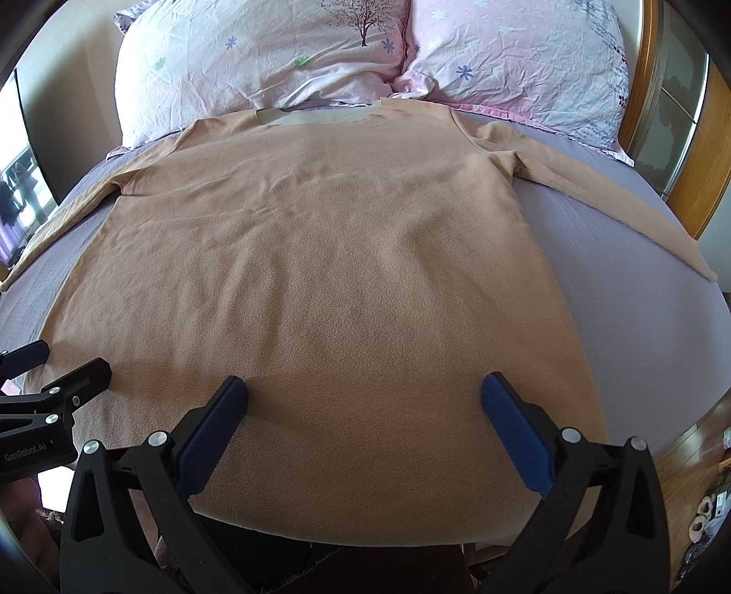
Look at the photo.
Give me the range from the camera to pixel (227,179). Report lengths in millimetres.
214
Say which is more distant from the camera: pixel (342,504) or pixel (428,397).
pixel (428,397)
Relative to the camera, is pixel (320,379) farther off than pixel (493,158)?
No
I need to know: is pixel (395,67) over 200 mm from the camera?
Yes
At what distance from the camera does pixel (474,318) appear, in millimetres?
130
